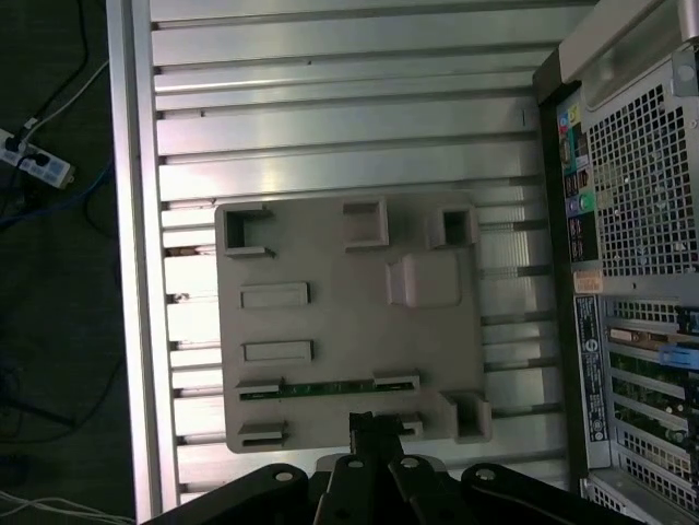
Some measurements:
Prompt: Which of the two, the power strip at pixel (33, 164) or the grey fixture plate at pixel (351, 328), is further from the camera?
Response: The power strip.

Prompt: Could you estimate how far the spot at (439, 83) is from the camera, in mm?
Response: ~378 millimetres.

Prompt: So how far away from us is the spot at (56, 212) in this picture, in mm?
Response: ~1188 millimetres.

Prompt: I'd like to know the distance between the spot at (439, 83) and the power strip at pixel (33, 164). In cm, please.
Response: ~123.2 centimetres.

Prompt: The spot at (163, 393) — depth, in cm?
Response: ~36.1 centimetres.

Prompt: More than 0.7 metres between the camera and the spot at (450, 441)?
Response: No.

